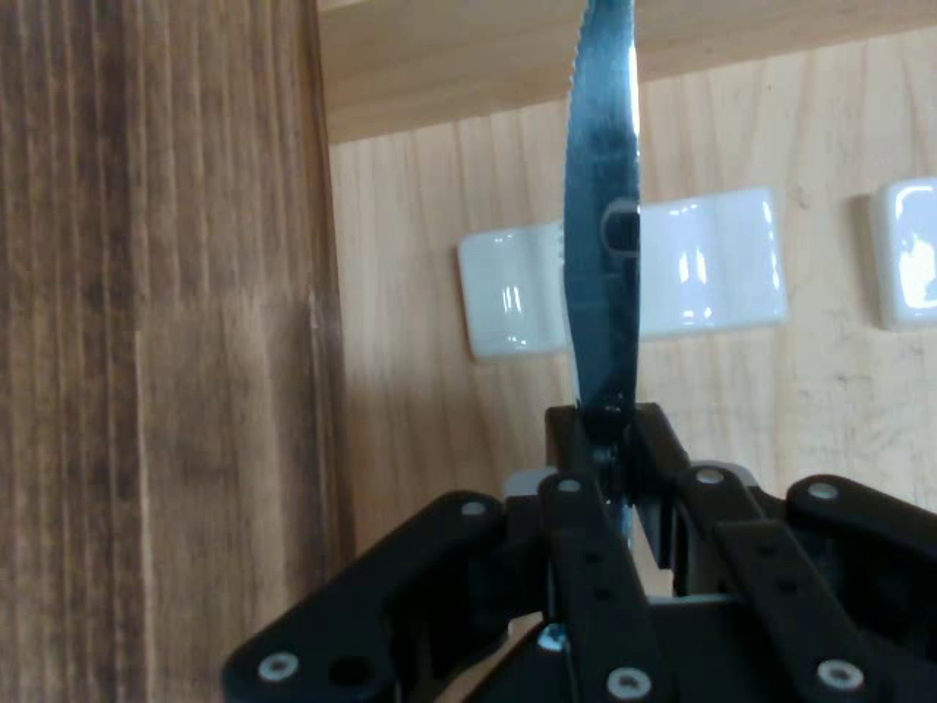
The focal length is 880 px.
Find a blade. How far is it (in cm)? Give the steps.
Location: (603, 175)
Endpoints: (564, 216), (639, 216)
Size in the image = 639 - 564 = 75 px
Real size: about 1.5 cm
Depth = focal length * real size / size in the image = 880 * 1.5 / 75 = 17.6 cm
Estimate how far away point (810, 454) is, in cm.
28.4
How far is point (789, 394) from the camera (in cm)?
28.7
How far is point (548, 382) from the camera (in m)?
0.305
